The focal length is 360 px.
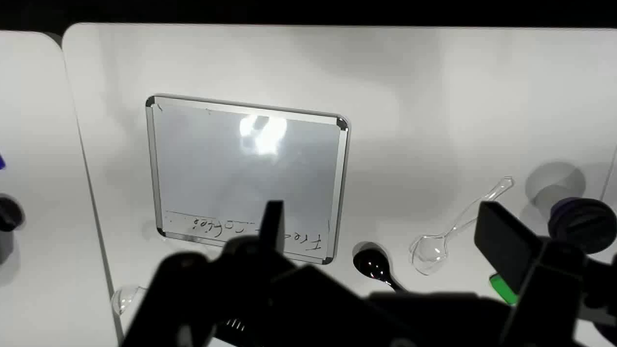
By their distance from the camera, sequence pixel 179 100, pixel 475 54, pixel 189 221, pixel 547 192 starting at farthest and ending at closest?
1. pixel 189 221
2. pixel 179 100
3. pixel 547 192
4. pixel 475 54

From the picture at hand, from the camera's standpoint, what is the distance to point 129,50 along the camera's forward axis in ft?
1.993

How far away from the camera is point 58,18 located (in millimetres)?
633

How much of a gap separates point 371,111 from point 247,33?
0.748 ft

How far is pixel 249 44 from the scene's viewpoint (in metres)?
0.563

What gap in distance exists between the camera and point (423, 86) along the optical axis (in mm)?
533

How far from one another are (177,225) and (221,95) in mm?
280

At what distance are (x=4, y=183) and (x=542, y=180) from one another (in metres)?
1.037

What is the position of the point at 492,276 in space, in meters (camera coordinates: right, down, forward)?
(0.317, 0.177, 0.611)

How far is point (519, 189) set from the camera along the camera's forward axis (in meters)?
0.554

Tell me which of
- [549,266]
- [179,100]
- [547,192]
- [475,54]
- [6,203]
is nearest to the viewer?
[549,266]

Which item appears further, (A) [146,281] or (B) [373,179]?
(A) [146,281]

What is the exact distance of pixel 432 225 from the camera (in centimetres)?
60.5

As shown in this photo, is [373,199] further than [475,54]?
Yes

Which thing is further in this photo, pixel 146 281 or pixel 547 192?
pixel 146 281

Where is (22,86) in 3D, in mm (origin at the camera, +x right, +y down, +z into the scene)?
(-539, -163, 680)

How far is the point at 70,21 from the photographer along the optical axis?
630 millimetres

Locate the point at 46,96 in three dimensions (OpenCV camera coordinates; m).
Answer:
(-0.491, -0.144, 0.677)

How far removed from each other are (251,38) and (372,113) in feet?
0.728

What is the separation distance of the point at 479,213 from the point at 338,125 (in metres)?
0.433

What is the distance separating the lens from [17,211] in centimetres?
79.1

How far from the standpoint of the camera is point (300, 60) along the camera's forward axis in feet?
1.823

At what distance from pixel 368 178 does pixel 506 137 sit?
8.47 inches
